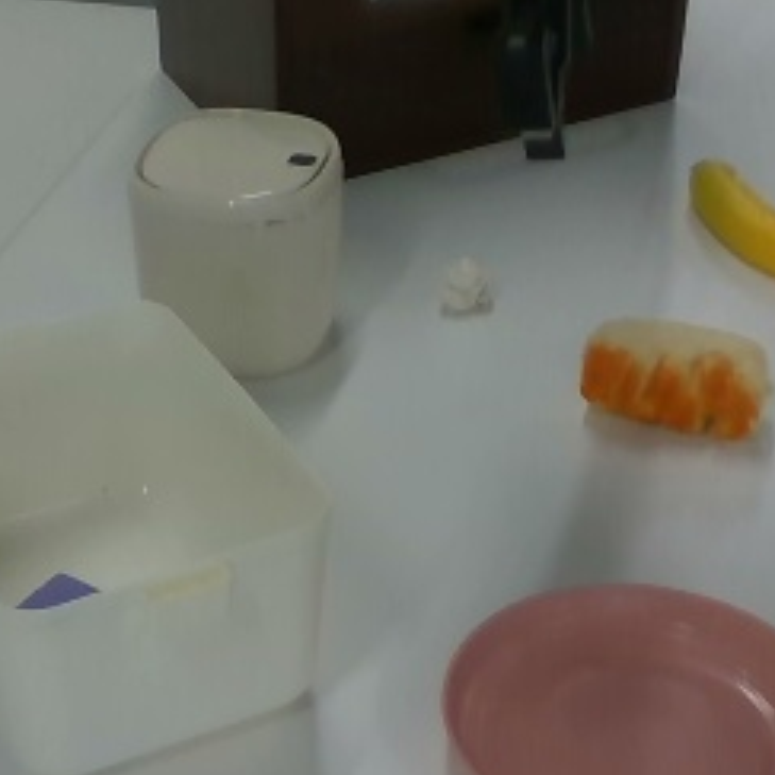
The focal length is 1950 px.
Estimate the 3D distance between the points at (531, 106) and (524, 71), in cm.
3.7
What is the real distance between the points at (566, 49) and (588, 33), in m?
0.101
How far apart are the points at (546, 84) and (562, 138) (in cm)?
6.2
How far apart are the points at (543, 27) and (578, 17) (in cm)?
11.1
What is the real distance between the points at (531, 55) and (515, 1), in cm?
3.4
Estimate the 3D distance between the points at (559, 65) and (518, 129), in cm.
4.0
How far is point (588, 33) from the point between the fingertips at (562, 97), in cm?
4.5
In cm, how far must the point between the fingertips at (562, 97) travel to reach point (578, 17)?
4.8
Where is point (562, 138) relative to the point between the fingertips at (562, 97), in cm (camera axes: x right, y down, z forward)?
-0.9, 3.1, -4.3
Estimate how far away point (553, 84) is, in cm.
104.1
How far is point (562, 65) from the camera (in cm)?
103.7
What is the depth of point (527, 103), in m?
1.046
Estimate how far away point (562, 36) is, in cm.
103.3
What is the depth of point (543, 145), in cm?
106.8
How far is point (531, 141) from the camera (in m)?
1.068
